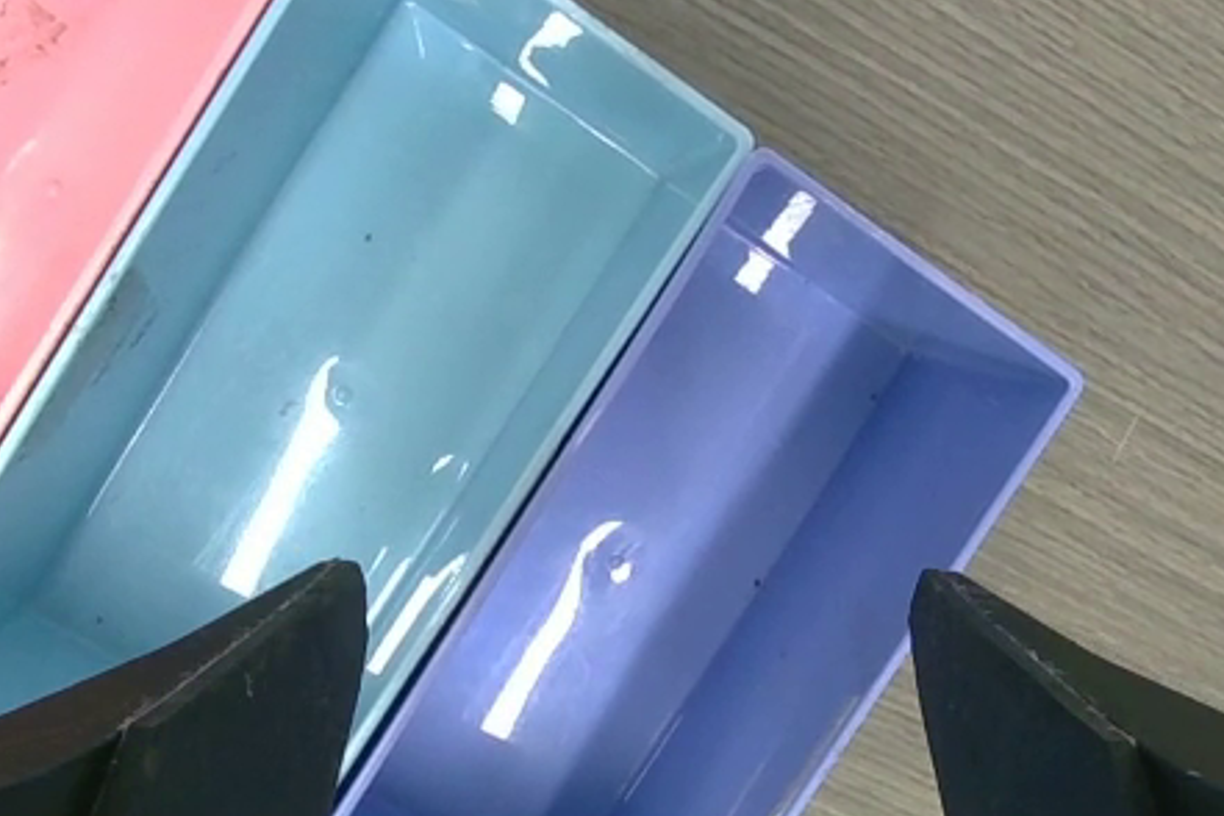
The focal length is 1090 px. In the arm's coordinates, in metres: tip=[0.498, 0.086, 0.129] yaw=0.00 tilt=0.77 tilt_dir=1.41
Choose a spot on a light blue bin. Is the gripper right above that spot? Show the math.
Light blue bin: at (359, 348)
Where the gripper would land: (569, 480)
Error right in the picture: about -0.046 m
Error up in the picture: about 0.031 m
Picture right, in the arm's axes = (cos(yaw), sin(yaw)) = (cos(0.00), sin(0.00)) = (1.000, 0.000)
Picture up, in the arm's axes = (-sin(yaw), cos(yaw)) = (0.000, 1.000)
Move = error right * picture right + error up * picture up = -0.046 * (1.000, 0.000) + 0.031 * (0.000, 1.000) = (-0.046, 0.031) m
New position = tip + move = (0.498, 0.086) + (-0.046, 0.031) = (0.452, 0.117) m
Length of the move = sqrt((-0.046)^2 + 0.031^2) = 0.055 m
Lined up (within 0.02 m)? 0.055 >= 0.02, so no
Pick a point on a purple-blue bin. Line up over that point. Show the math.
Purple-blue bin: at (859, 609)
Where the gripper would land: (569, 480)
Error right in the picture: about 0.054 m
Error up in the picture: about -0.020 m
Picture right, in the arm's axes = (cos(yaw), sin(yaw)) = (cos(0.00), sin(0.00)) = (1.000, 0.000)
Picture up, in the arm's axes = (-sin(yaw), cos(yaw)) = (0.000, 1.000)
Move = error right * picture right + error up * picture up = 0.054 * (1.000, 0.000) + (-0.020) * (0.000, 1.000) = (0.054, -0.020) m
New position = tip + move = (0.498, 0.086) + (0.054, -0.020) = (0.552, 0.066) m
Length of the move = sqrt(0.054^2 + (-0.020)^2) = 0.058 m
Lined up to begin with (within 0.02 m)? 0.058 >= 0.02, so no
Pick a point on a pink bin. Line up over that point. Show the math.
Pink bin: at (12, 98)
Where the gripper would land: (569, 480)
Error right in the picture: about -0.115 m
Error up in the picture: about 0.082 m
Picture right, in the arm's axes = (cos(yaw), sin(yaw)) = (cos(0.00), sin(0.00)) = (1.000, 0.000)
Picture up, in the arm's axes = (-sin(yaw), cos(yaw)) = (0.000, 1.000)
Move = error right * picture right + error up * picture up = -0.115 * (1.000, 0.000) + 0.082 * (0.000, 1.000) = (-0.115, 0.082) m
New position = tip + move = (0.498, 0.086) + (-0.115, 0.082) = (0.383, 0.168) m
Length of the move = sqrt((-0.115)^2 + 0.082^2) = 0.141 m
Lined up to begin with (within 0.02 m)? 0.141 >= 0.02, so no
